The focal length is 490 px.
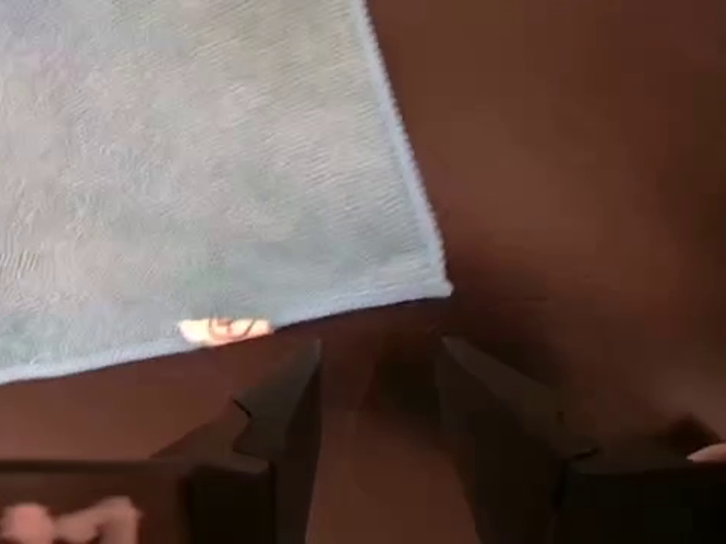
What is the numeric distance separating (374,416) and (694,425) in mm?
80

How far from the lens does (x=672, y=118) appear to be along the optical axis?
0.13m

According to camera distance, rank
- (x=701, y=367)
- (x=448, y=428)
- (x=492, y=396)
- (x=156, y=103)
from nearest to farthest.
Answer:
1. (x=492, y=396)
2. (x=448, y=428)
3. (x=701, y=367)
4. (x=156, y=103)

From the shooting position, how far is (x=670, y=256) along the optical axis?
128 mm

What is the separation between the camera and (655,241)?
0.422ft

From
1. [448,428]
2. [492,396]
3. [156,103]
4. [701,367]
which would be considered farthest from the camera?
[156,103]

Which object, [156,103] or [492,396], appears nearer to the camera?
[492,396]

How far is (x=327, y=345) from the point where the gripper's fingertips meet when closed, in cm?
3.3

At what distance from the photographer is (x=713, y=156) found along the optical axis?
5.02 inches

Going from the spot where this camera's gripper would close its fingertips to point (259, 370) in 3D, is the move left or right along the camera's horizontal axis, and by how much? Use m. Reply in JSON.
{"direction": "left", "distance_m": 0.034}

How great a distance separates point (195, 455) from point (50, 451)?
130 mm

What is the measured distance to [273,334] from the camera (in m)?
0.14

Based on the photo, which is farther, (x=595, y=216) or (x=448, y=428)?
(x=595, y=216)

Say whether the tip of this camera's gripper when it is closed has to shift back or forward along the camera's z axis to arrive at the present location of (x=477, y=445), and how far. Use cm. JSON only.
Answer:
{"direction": "back", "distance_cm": 2.5}

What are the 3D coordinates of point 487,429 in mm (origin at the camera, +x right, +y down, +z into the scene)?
(20, 26, 81)

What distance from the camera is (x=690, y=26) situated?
0.424 feet

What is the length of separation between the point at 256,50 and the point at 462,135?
66 mm

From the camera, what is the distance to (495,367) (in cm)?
8.9

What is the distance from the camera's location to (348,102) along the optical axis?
0.14m

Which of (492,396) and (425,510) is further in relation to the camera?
(425,510)

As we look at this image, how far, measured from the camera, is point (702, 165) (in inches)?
5.03

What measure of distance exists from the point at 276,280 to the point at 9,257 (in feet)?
0.31

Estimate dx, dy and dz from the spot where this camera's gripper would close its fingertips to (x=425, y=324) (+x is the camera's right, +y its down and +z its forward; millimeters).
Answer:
(13, -5, 26)

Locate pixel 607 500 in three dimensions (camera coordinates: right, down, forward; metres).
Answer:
(0.025, 0.024, 0.053)

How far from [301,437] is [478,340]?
7.0 cm

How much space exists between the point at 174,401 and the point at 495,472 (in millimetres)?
103

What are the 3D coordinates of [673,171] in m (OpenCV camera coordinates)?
(0.078, -0.025, 0.129)
